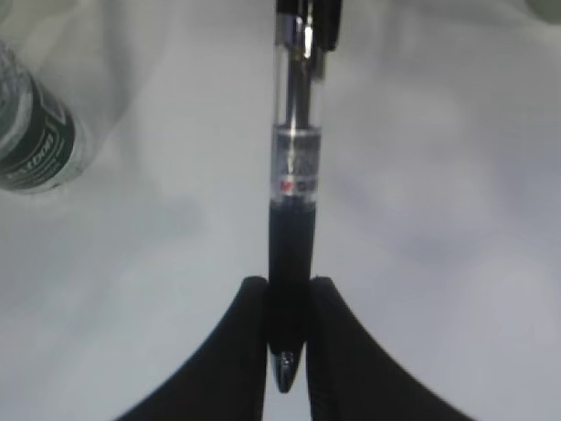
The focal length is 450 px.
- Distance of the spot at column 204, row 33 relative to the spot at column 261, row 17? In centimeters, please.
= 4
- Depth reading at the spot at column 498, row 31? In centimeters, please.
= 32
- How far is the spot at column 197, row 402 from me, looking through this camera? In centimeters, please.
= 7
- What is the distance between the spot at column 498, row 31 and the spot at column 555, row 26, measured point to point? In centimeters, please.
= 5
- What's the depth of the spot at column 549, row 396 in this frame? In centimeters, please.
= 30
